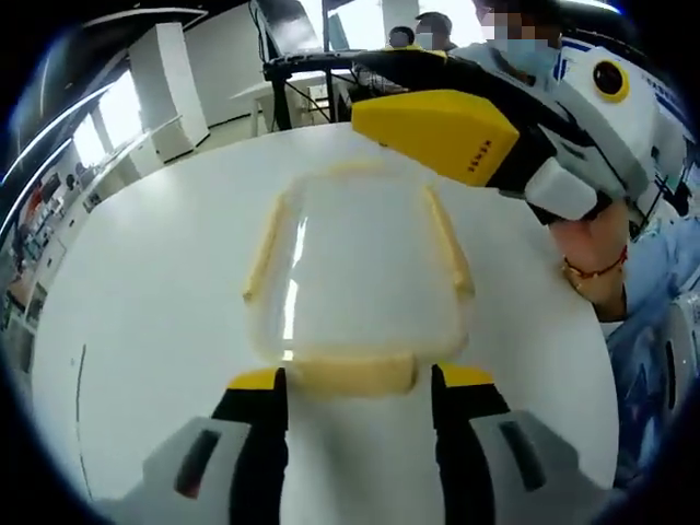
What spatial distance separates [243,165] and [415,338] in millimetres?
329

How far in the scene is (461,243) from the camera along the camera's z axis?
176 mm

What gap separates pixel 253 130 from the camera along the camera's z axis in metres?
1.67

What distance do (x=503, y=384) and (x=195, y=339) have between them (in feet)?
0.70

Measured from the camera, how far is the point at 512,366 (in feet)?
0.36

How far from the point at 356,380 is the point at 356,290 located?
0.199 feet

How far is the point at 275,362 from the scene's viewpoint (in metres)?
0.13

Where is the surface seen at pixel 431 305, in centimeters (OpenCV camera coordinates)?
(5.0, 2.9, 14.5)

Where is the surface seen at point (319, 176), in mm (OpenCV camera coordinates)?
(-42, -97, 252)

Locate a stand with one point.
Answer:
(280, 101)

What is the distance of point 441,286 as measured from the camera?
153mm

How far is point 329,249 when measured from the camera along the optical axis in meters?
0.18

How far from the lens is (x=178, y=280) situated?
6.70 inches

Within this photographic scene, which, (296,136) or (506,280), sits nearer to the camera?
(506,280)

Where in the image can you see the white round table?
(142, 317)

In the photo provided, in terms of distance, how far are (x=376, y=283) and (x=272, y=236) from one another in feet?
0.33

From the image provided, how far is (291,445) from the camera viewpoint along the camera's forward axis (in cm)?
9.4

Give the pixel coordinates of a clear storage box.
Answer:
(356, 268)

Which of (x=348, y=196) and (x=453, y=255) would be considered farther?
(x=348, y=196)
